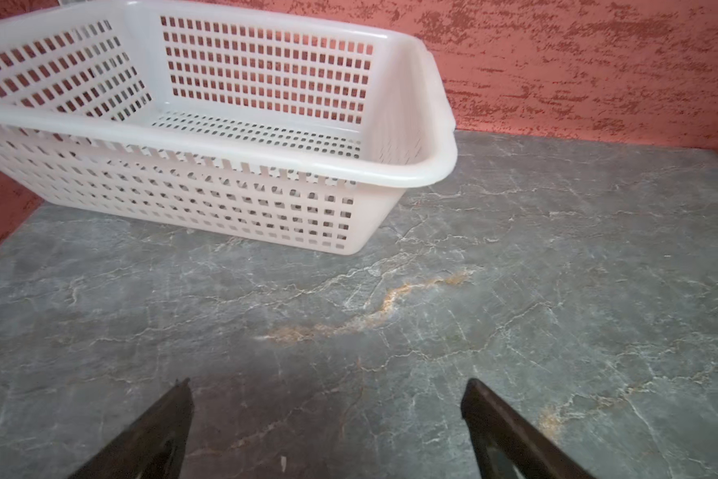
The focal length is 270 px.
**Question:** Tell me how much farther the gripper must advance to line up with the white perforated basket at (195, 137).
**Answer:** Approx. 0.076 m

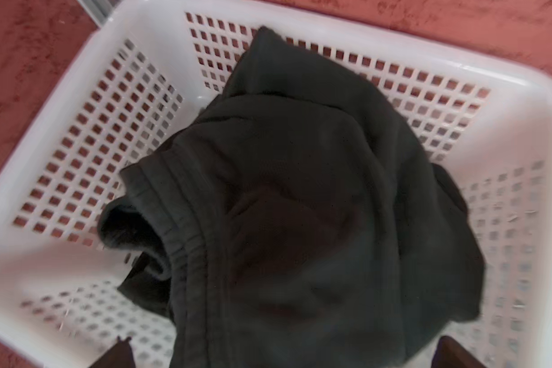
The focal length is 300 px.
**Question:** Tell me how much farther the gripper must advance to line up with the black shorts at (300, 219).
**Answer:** Approx. 0.102 m

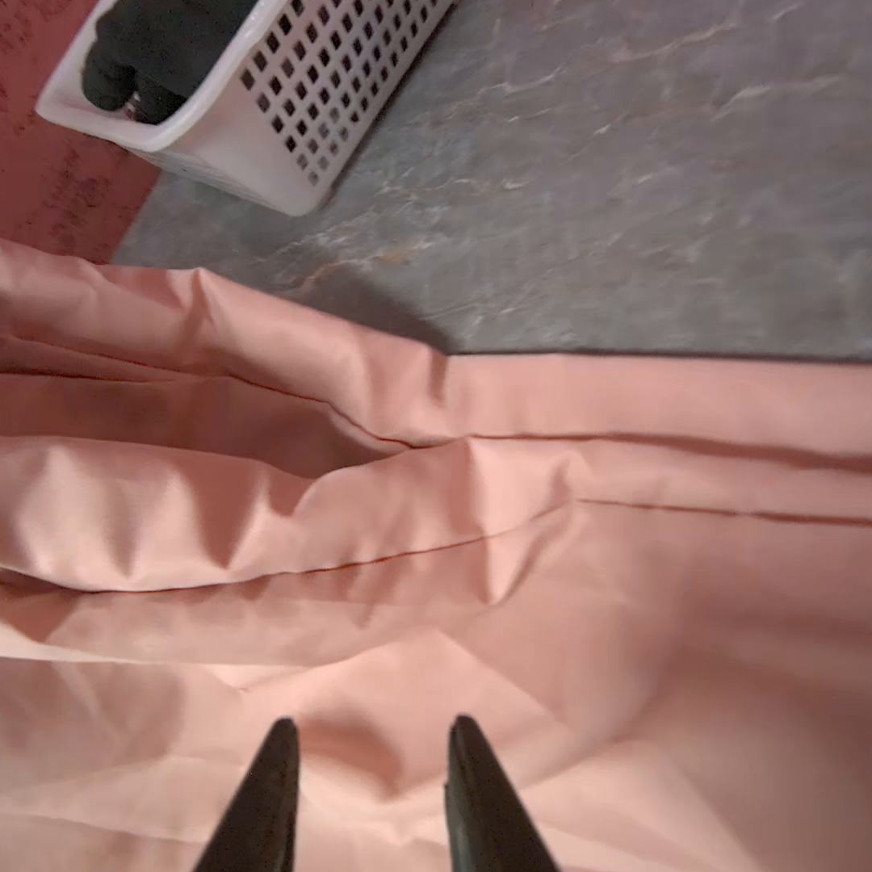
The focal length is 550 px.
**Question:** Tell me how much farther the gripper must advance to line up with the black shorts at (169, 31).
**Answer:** Approx. 0.330 m

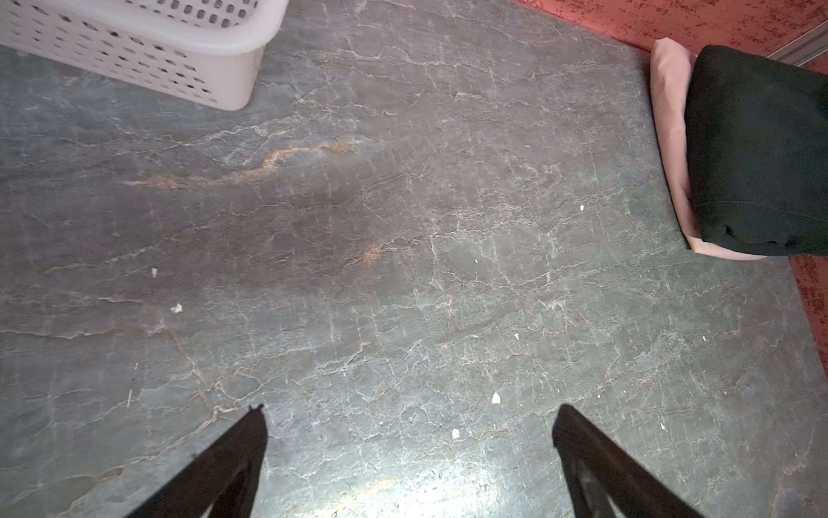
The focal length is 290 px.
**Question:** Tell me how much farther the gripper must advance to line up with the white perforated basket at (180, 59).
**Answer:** Approx. 0.148 m

